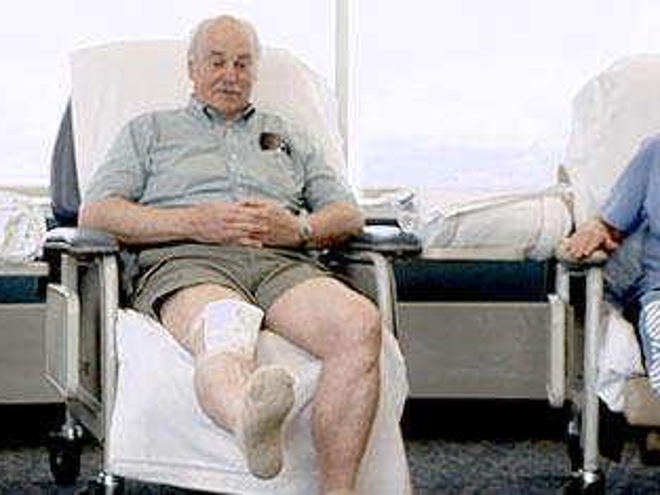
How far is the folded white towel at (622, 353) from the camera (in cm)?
242.0
